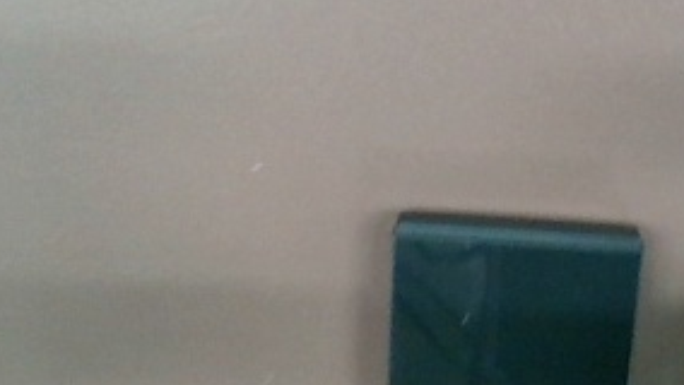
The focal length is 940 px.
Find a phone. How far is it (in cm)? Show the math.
Pixel: (514, 347)
Opposite edges: (391, 346), (629, 361)
Apparent span = sqrt((629 - 391)^2 + (361 - 346)^2) = 238 px
Physical span: about 7.1 cm
Depth = focal length * physical span / apparent span = 940 * 7.1 / 238 = 28.0 cm
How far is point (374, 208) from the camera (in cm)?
28.0
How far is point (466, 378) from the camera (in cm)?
28.1
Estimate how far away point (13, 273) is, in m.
0.289
